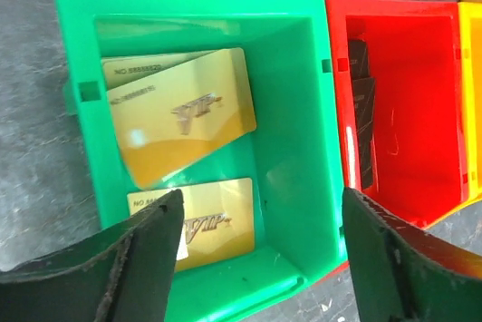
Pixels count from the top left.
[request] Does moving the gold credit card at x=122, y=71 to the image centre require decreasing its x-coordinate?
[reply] no
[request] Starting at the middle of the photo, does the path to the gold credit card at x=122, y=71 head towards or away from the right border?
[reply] away from
